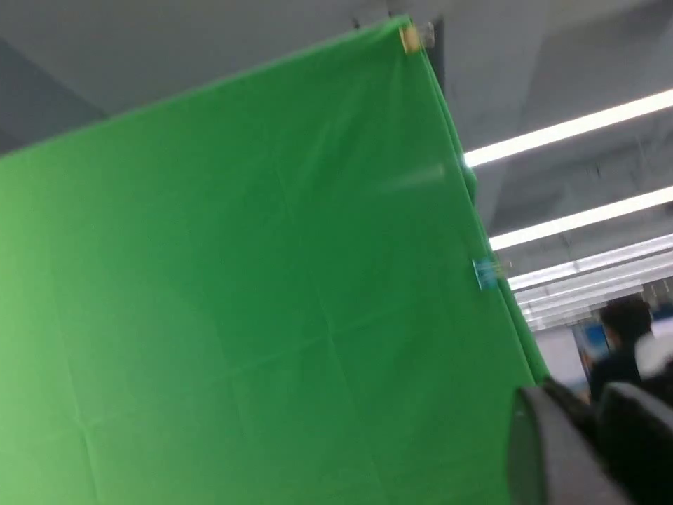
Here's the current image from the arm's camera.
Please estimate how far point (406, 396) lies from point (259, 149). Answer in cm. Leave out the unit.
37.5
Work out how far point (395, 80) is from point (188, 452). Answer in cm. Leave out the unit.
54.0
Please estimate how far point (360, 452) lies from point (470, 297). Answer in cm. Leave out the unit.
22.0
From the viewpoint of this shot, is point (360, 452) under 30 cm away?
Nope.
camera to point (395, 80) distance pls
Answer in cm. Leave out the unit.
83.6
Is point (406, 396) nearer the camera than point (259, 149) is?
Yep.
Depth estimate for point (445, 173), please. Answer in cm. Leave out the unit.
79.5
